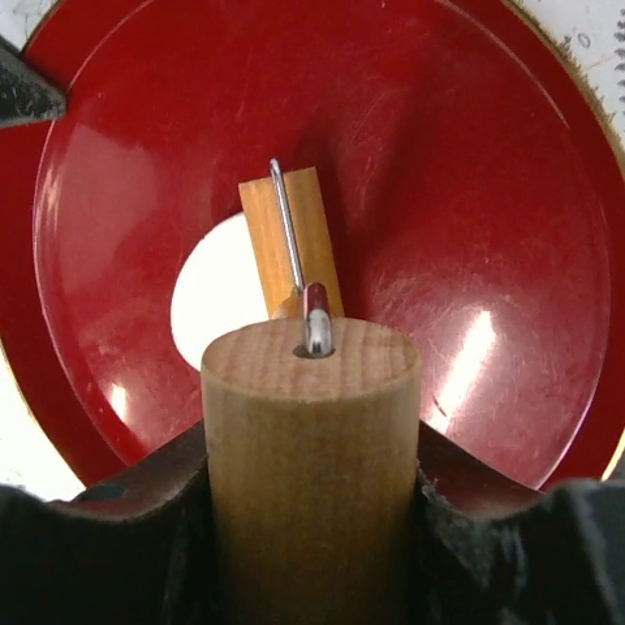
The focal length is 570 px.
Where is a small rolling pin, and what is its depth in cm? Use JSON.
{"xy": [311, 376], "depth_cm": 7.7}
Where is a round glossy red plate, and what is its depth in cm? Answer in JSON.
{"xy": [412, 94], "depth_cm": 21.1}
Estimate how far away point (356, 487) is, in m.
0.07
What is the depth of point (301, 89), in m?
0.23
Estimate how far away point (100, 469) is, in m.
0.32
